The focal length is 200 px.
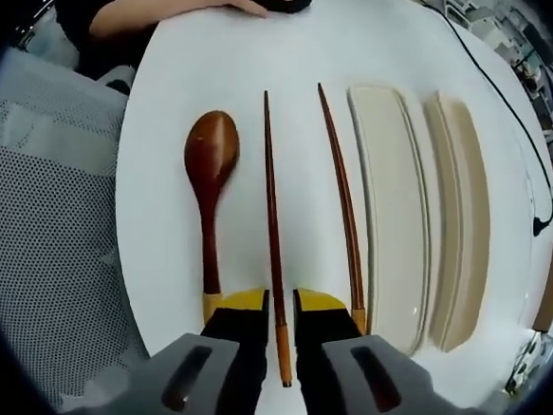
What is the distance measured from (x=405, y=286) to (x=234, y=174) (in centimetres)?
15.0

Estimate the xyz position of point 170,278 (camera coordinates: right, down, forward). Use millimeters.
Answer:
(-78, 53, 126)

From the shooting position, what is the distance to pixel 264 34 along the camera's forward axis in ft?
0.497

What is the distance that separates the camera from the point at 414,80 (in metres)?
0.142

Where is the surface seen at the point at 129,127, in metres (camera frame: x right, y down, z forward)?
(-0.140, -0.074, 0.142)

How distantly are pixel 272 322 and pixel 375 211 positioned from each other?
0.103m

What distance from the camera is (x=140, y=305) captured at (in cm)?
12.3

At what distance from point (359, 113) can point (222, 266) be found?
5.97 inches

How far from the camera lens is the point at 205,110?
0.140 m

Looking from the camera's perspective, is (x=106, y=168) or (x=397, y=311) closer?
(x=397, y=311)

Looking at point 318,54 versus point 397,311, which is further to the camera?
point 318,54

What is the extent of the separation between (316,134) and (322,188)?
0.040 metres

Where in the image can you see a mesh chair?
[39,225]

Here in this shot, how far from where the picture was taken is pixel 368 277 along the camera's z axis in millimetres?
122

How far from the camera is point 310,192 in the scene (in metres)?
0.130

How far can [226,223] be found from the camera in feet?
0.425

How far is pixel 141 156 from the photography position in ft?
0.452
